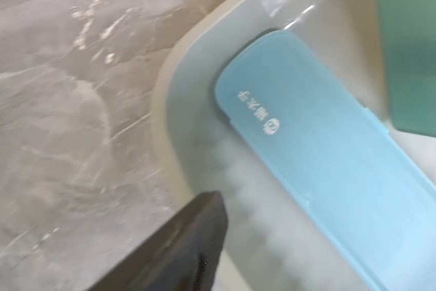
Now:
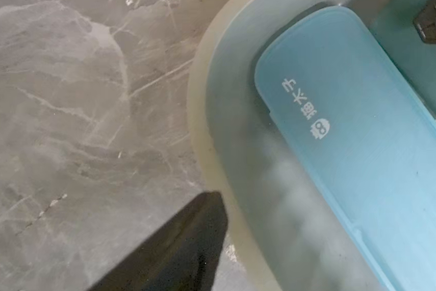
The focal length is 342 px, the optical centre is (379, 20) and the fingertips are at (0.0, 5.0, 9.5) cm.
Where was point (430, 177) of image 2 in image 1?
[367, 152]
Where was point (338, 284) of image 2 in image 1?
[280, 262]
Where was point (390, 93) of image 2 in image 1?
[329, 91]
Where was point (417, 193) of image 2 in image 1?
[356, 166]
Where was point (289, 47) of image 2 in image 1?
[242, 66]
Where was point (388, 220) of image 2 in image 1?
[333, 190]
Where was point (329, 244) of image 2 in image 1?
[273, 230]
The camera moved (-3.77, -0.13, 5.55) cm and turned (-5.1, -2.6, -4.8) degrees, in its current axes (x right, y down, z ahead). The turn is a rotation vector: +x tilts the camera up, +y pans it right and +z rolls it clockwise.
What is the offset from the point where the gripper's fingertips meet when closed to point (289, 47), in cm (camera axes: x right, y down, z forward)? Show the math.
Same point in image 1: (242, 66)
Lens distortion: small
With the camera's turn undone = (242, 66) rotated by (5.1, 2.6, 4.8) degrees = (258, 24)
Disparity in x = 258 - 289 = -31 px
Pixels from centre = 258 - 379 = -121 px
Depth = (focal length × move right - pixels from centre × move ahead) / disparity = (342 × (-3.77) - (-121) × 5.55) / (-31) = (-1289.34 - (-671.55)) / (-31) = -617.79 / (-31) = 19.9 cm
Right of the camera ≈ -5.2 cm
Down from the camera ≈ 1.4 cm
Offset = (right, down, depth) - fingertips = (-5.2, 1.4, 19.9) - (0.0, 5.0, 9.5) = (-5.2, -3.6, 10.4) cm
Is that point where the fingertips would close? no
